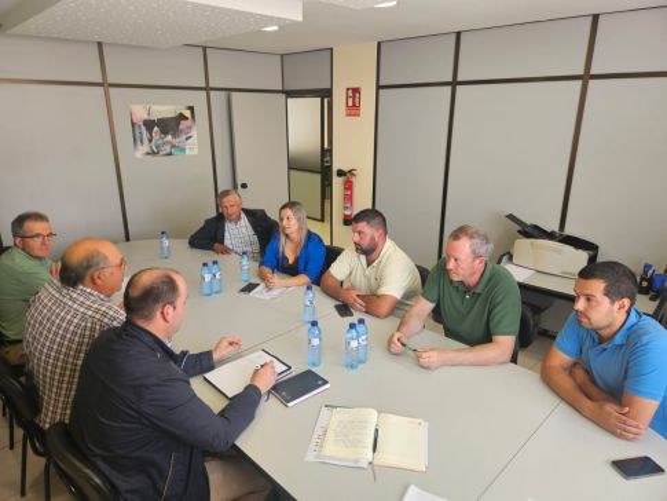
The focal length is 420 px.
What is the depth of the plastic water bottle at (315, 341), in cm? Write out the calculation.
Edge pixels: (314, 320), (314, 367)
Actual size ≈ 21.0 cm
Apparent size = 367 - 320 = 47 px
Depth = focal length × actual size / apparent size = 420 × 21.0 / 47 = 187.7 cm
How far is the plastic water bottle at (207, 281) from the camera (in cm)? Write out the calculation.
Edge pixels: (206, 262), (207, 296)
Actual size ≈ 21.1 cm
Apparent size = √((207 - 206)² + (296 - 262)²) = 34 px
Depth = focal length × actual size / apparent size = 420 × 21.1 / 34 = 260.6 cm
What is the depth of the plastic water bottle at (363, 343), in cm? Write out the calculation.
Edge pixels: (361, 317), (364, 363)
Actual size ≈ 20.2 cm
Apparent size = √((364 - 361)² + (363 - 317)²) = 46 px
Depth = focal length × actual size / apparent size = 420 × 20.2 / 46 = 184.4 cm
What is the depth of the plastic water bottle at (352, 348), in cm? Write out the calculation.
Edge pixels: (351, 322), (351, 369)
Actual size ≈ 20.3 cm
Apparent size = 369 - 322 = 47 px
Depth = focal length × actual size / apparent size = 420 × 20.3 / 47 = 181.4 cm
